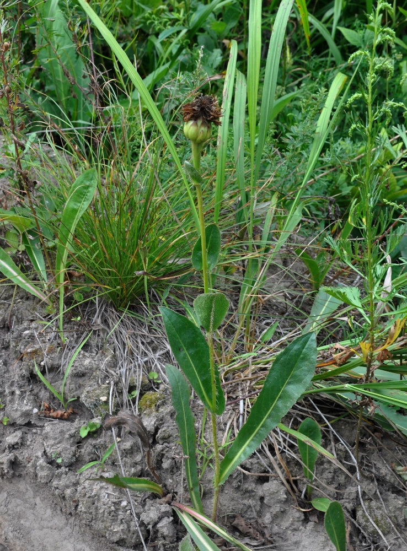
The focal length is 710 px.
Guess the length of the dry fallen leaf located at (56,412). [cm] Roughly 3.9cm.
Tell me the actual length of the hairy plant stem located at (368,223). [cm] It comes to about 41.1cm.
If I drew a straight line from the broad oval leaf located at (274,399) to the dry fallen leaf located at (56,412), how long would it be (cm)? They're about 24.1cm apart.
